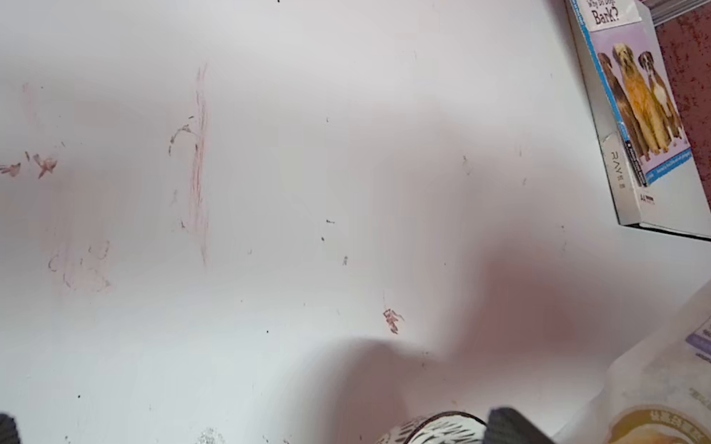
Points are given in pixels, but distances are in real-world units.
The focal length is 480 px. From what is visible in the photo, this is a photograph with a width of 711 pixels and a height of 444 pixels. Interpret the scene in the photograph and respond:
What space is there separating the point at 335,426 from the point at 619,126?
17.62 inches

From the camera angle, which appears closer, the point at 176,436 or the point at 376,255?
the point at 176,436

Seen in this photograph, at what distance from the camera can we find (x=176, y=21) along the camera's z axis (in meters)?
0.263

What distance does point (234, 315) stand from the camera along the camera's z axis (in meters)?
0.259

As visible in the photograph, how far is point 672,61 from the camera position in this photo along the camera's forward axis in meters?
0.855

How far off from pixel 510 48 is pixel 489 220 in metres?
0.190

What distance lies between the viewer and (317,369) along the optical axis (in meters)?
0.289

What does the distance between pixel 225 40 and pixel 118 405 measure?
20.1 cm

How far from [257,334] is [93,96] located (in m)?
0.149

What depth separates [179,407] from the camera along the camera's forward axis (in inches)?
9.12

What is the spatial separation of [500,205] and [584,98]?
232 millimetres

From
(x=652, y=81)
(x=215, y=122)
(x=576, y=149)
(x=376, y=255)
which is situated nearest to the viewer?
(x=215, y=122)

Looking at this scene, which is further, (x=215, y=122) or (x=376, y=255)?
(x=376, y=255)

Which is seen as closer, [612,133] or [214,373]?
[214,373]

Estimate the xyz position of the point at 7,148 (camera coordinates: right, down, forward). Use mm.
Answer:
(-160, -30, 193)

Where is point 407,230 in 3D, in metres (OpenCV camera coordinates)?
(0.033, 0.004, 0.363)

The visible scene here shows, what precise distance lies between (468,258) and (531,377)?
3.90 inches

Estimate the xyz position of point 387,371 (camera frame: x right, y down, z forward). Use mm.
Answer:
(16, 86, 325)

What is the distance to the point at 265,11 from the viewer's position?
311 millimetres

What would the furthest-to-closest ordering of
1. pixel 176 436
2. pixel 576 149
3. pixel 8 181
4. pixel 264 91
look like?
pixel 576 149, pixel 264 91, pixel 176 436, pixel 8 181

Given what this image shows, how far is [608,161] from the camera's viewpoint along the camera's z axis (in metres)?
0.587

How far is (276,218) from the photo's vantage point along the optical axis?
28.8 centimetres

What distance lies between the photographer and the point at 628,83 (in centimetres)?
61.1
